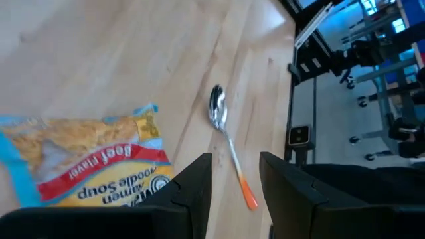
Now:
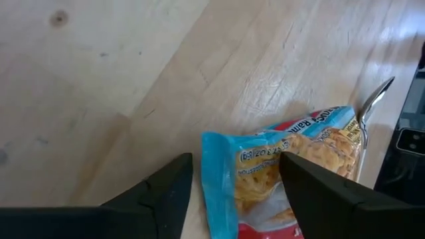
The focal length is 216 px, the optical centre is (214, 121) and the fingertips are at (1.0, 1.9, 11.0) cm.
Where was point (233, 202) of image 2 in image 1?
[24, 163]
